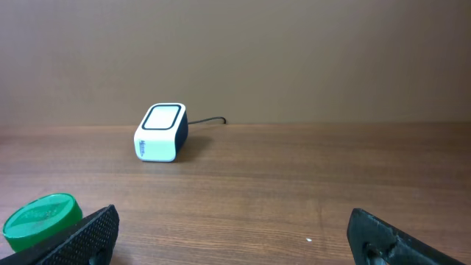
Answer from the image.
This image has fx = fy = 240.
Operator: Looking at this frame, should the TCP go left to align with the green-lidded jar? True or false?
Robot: True.
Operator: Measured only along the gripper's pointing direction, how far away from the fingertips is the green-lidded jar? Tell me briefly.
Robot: 12.0 centimetres in the pointing direction.
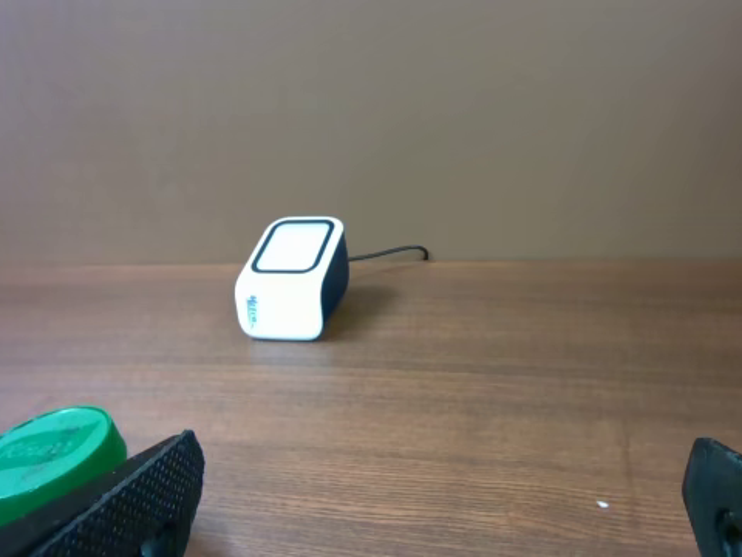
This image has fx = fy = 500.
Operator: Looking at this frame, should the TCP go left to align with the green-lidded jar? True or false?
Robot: True.
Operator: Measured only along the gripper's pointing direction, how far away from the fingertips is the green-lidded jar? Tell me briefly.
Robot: 12.0 centimetres in the pointing direction.
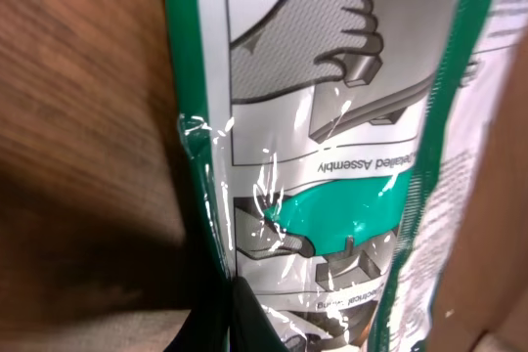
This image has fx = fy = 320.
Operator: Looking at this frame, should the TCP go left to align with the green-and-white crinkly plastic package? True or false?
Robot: False.
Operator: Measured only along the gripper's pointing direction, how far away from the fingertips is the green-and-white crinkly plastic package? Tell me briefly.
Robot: 1.8 centimetres in the pointing direction.
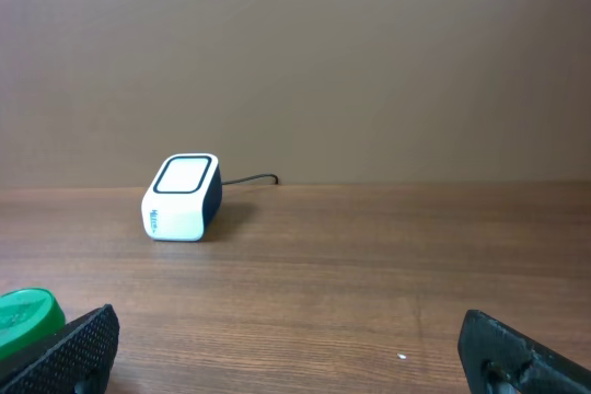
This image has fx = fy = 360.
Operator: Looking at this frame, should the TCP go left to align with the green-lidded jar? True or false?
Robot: True.
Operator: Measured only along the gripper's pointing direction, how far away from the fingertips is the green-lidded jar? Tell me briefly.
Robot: 12.0 centimetres in the pointing direction.
